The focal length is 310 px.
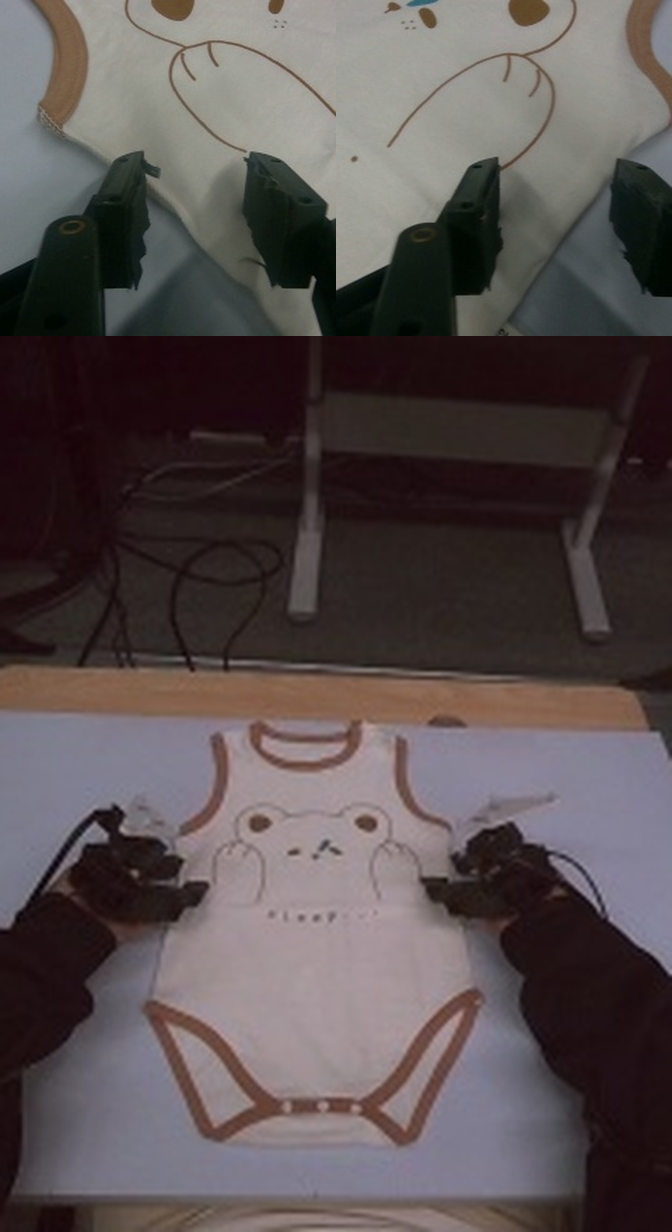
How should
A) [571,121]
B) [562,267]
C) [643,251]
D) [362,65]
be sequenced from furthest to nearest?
[362,65] > [571,121] > [562,267] > [643,251]

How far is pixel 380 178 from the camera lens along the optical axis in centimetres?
11.6

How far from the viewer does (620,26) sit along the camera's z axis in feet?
0.459

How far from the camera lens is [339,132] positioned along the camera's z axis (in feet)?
0.414

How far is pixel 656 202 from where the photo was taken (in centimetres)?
6.7

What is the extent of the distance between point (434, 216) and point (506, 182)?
0.091 ft

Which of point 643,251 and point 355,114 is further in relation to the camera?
point 355,114

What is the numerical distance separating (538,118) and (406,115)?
0.054 metres

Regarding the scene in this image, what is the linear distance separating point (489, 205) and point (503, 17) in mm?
109

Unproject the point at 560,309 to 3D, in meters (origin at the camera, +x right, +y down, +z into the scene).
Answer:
(0.018, 0.044, 0.094)

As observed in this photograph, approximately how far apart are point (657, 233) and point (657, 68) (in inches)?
3.63

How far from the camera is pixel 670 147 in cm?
11.3

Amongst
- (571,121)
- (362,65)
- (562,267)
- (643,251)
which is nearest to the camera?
(643,251)

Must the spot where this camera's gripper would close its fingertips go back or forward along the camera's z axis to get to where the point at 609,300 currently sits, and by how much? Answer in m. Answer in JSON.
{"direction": "back", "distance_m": 0.018}

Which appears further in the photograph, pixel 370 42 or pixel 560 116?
pixel 370 42

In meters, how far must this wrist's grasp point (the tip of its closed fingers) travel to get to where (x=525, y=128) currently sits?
0.026

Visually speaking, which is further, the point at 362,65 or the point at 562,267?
the point at 362,65

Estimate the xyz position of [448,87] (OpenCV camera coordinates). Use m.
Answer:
(-0.023, -0.034, 0.132)

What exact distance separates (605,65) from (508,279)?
98 millimetres

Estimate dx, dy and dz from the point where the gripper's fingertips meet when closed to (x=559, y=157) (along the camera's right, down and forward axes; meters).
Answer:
(0.004, -0.010, 0.003)

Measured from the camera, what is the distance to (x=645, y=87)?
0.124 m

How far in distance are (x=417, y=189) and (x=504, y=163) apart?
0.033m

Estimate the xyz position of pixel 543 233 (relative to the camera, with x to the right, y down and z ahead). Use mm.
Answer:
(14, 22, 103)

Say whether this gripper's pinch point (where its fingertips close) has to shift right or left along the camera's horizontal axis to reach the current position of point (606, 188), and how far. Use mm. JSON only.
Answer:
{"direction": "right", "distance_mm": 20}

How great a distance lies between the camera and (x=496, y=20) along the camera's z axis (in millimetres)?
147

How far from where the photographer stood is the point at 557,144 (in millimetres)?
117

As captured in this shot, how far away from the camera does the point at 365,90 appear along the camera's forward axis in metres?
0.135
